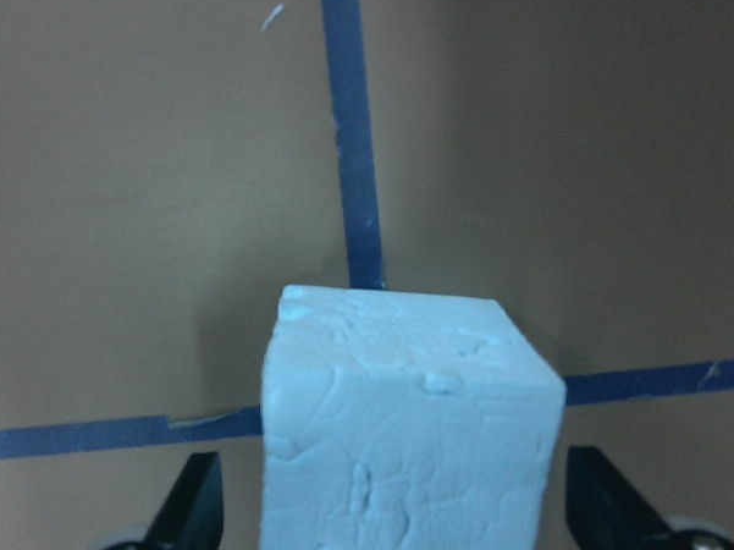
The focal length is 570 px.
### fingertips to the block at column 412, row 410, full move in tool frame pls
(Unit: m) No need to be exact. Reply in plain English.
I can touch the block at column 412, row 410 with my fingertips by moving 0.00 metres right, 0.03 metres up and 0.05 metres back.

